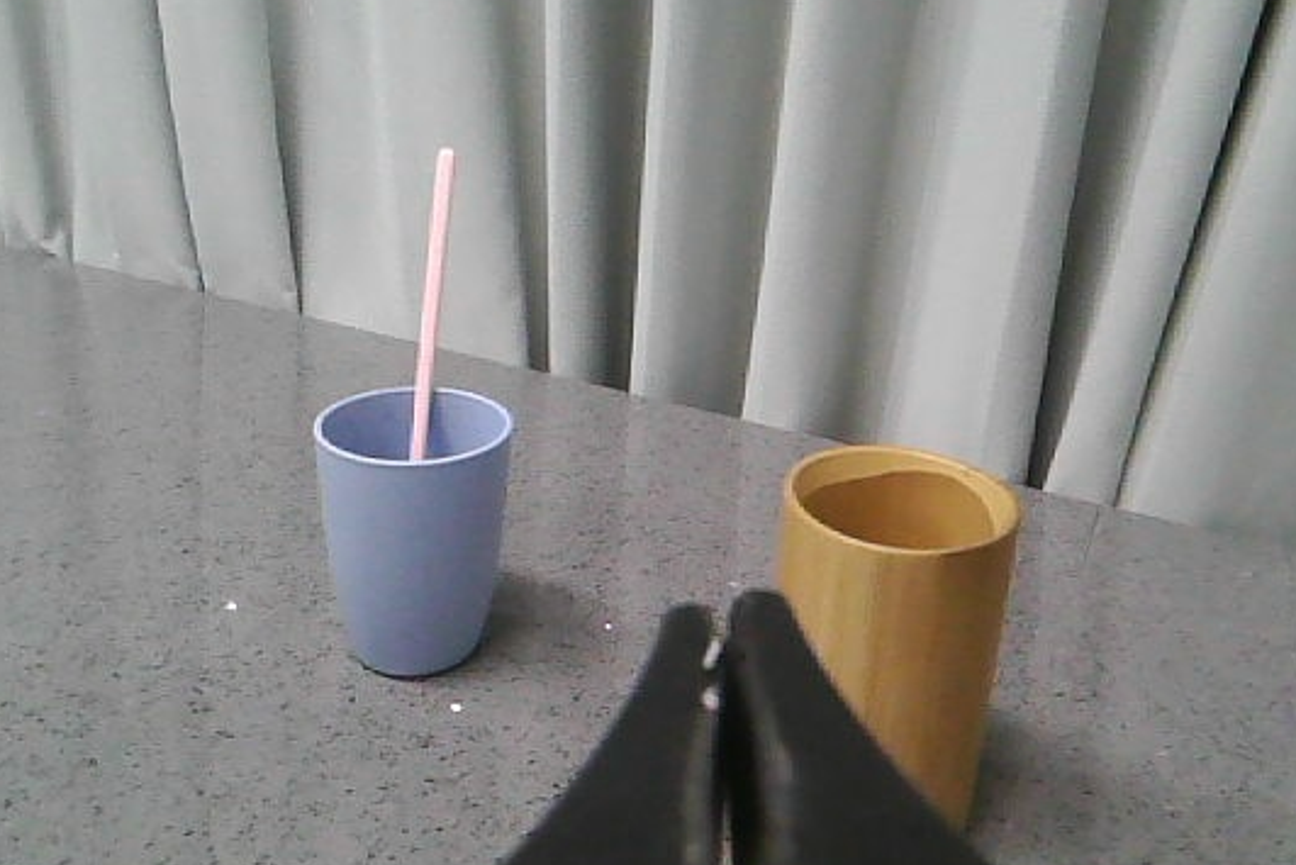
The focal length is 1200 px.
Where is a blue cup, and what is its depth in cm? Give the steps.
Pixel: (415, 529)
Endpoints: (327, 532), (500, 532)
Size in the image = 500 − 327 = 173 px
Physical size ≈ 6.7 cm
Distance = focal length × physical size / size in the image = 1200 × 6.7 / 173 = 46.5 cm
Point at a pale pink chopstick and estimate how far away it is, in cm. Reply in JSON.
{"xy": [447, 157], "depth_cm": 52.4}
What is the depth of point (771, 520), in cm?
66.0
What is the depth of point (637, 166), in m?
0.822
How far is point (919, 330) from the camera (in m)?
0.744
